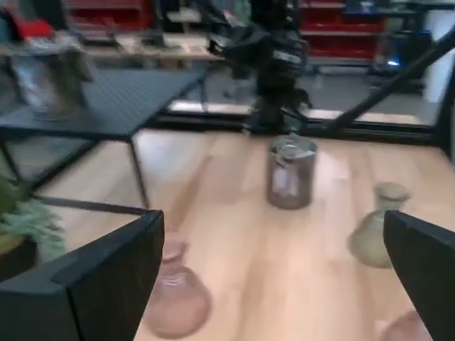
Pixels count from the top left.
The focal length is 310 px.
<question>What side-to-side motion aligns the claw with the potted plant (cm)?</question>
<answer>27.7 to the left</answer>
<question>How far is the potted plant in front of your fingers, counting only the gripper's forward direction (cm)? Leave out the unit.</question>
<answer>19.1</answer>
<question>As viewed from the wrist camera, by how much is the potted plant above or below the gripper's line (cm)?</question>
<answer>11.9 down</answer>
